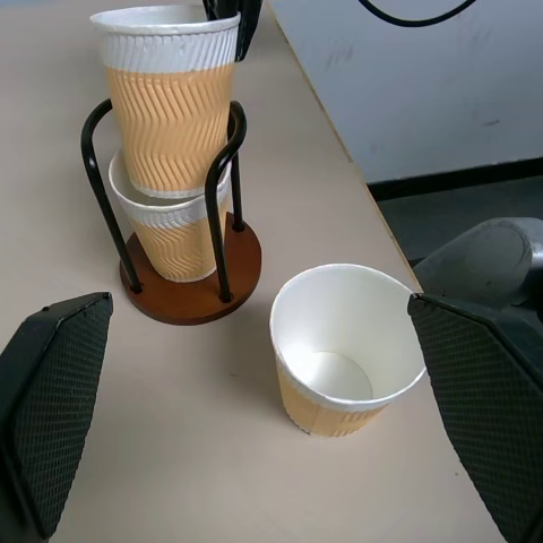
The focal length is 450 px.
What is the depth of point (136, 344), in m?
0.297
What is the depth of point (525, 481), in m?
0.066
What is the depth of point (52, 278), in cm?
33.0
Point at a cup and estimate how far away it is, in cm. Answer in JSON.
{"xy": [167, 57], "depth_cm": 18.4}
